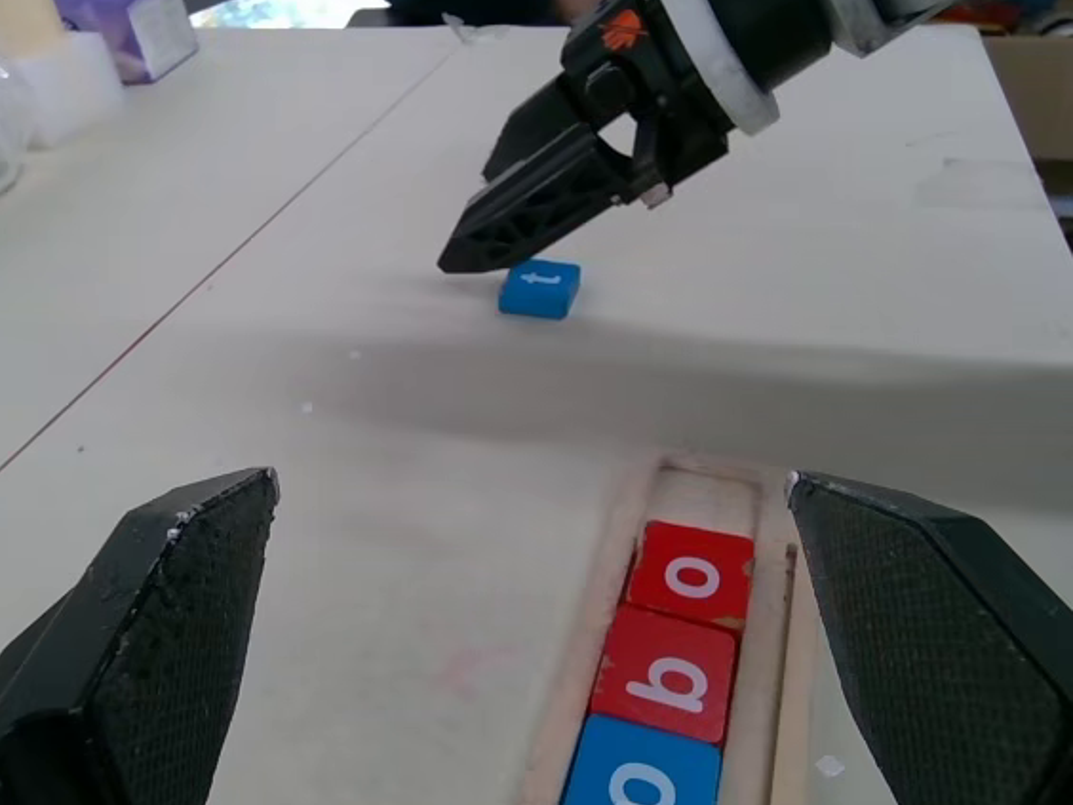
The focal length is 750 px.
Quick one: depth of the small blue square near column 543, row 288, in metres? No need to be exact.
0.31 metres

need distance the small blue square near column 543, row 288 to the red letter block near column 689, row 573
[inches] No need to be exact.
6 inches

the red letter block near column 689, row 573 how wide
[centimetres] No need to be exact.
3 centimetres

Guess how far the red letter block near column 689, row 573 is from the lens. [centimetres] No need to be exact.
21 centimetres

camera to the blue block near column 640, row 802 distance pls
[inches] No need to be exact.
6 inches

